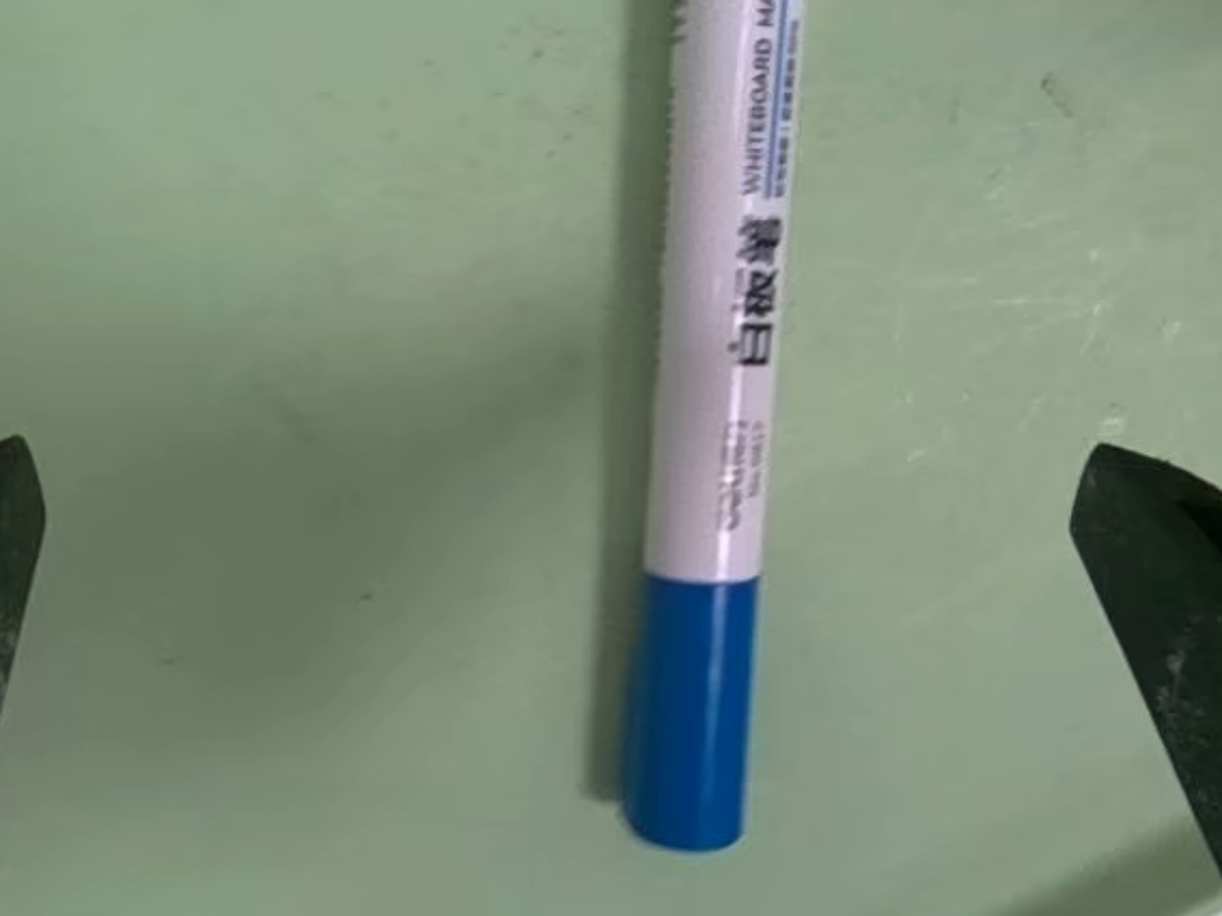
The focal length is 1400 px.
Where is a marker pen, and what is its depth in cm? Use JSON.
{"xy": [736, 287], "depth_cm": 17.3}
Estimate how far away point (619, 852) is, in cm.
20.5
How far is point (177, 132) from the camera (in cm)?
18.2
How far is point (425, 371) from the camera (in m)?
0.190
